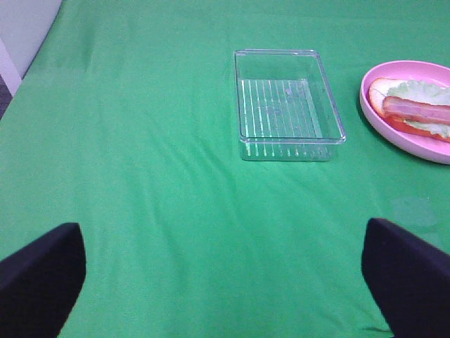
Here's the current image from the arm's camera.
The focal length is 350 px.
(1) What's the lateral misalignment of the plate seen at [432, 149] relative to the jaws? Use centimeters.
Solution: 27.5cm to the right.
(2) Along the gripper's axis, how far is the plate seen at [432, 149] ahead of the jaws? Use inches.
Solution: 12.6in.
